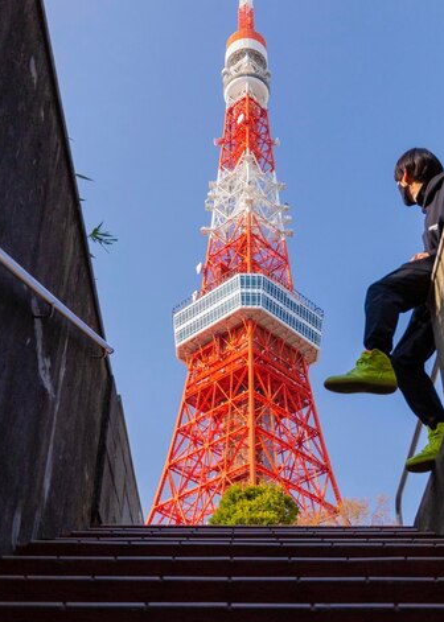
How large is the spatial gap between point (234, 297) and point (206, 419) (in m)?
5.42

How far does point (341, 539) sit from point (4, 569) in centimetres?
136

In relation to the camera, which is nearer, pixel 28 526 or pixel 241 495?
pixel 28 526

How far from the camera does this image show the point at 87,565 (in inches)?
88.8

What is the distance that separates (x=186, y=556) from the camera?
2434mm

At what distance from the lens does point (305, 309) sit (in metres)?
35.9

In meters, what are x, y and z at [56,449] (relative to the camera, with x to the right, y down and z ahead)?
(-0.72, 0.60, 3.26)

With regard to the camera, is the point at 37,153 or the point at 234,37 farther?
the point at 234,37

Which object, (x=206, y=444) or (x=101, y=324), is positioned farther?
(x=206, y=444)

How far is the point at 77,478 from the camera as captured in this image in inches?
145

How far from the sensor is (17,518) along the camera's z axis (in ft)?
8.74

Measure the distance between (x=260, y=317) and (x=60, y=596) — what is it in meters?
31.1

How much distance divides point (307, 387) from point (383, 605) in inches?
1241

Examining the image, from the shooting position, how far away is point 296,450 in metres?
28.9

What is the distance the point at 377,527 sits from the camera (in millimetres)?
3551

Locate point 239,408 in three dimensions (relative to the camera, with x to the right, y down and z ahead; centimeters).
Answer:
(72, 395, 3014)

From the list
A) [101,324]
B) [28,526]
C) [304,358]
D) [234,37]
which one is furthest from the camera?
[234,37]

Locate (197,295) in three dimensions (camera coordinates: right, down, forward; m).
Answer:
(-1.16, -0.76, 35.78)

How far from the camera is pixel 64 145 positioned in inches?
131

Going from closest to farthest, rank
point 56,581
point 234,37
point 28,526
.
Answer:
point 56,581 < point 28,526 < point 234,37

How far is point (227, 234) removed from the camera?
123ft

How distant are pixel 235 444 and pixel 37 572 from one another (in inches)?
1073

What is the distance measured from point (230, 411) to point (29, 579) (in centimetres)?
2834
